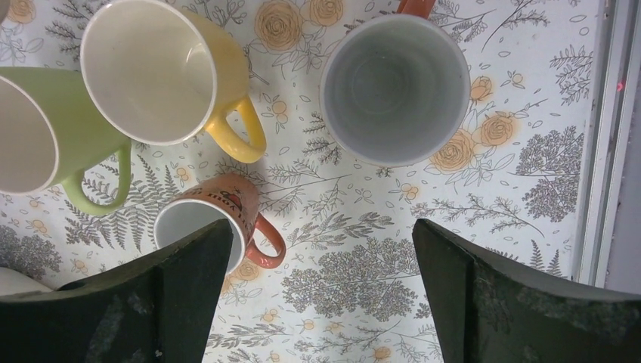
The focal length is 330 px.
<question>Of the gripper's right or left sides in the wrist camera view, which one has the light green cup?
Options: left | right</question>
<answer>left</answer>
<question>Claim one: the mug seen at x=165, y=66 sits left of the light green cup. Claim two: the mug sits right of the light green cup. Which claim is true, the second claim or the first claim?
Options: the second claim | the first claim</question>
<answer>the second claim</answer>
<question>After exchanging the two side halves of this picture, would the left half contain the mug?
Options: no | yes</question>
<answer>no</answer>
